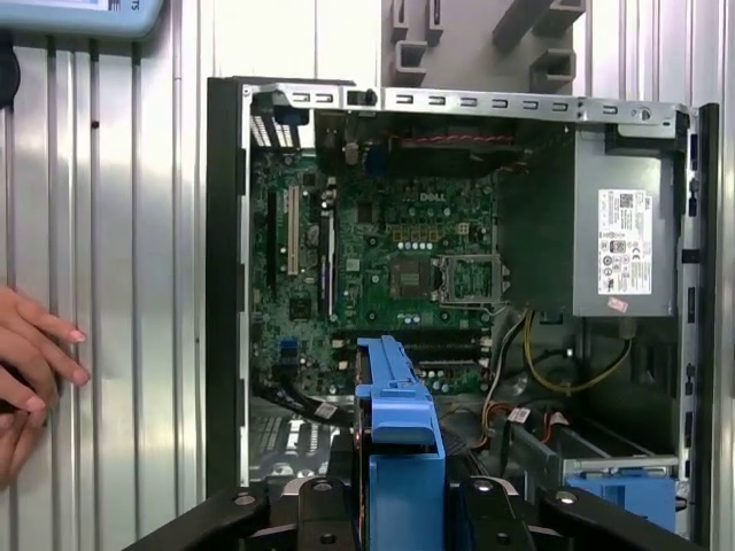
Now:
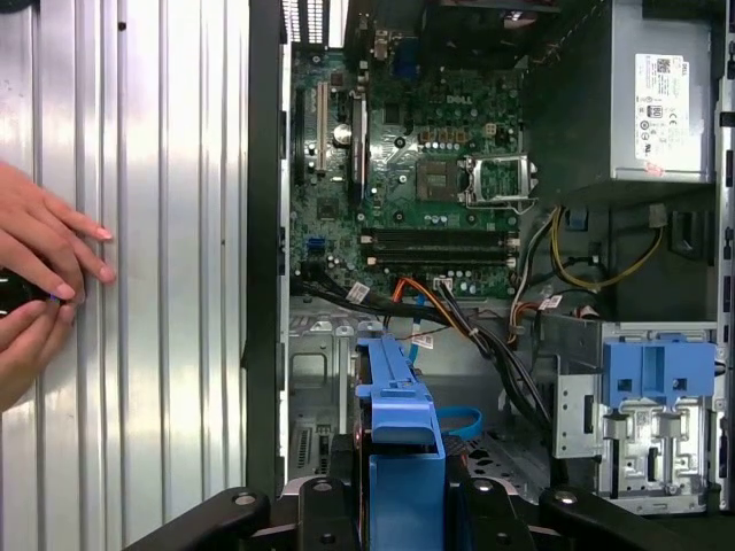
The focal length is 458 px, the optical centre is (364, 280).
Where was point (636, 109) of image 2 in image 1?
[599, 245]
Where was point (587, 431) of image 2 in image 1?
out of view
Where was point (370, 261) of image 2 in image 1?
[342, 365]
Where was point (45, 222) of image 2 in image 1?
[16, 331]
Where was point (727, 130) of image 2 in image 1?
[689, 267]
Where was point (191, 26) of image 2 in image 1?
[164, 125]
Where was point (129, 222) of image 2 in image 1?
[102, 321]
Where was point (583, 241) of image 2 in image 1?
[558, 334]
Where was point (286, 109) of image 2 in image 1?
[244, 261]
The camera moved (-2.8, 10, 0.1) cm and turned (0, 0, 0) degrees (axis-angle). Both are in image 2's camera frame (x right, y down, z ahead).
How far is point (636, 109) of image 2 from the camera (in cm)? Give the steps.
In image 1: (599, 245)
Lens distortion: small
Without the rotation = (599, 245) rotated by (0, 0, 0) degrees = (599, 245)
Disparity in y = 245 - 109 = 136 px
Pixels from centre = 245 - 280 = -35 px
Depth = (focal length · move down - pixels from centre · move ahead) / disparity = (458 · 10 - (-35) · 0.1) / 136 = (4580 - (-3.5)) / 136 = 4583.5 / 136 = 33.7 cm
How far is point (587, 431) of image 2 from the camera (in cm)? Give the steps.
In image 1: out of view, so can't triangulate
Depth by eye ≈ 32.7 cm
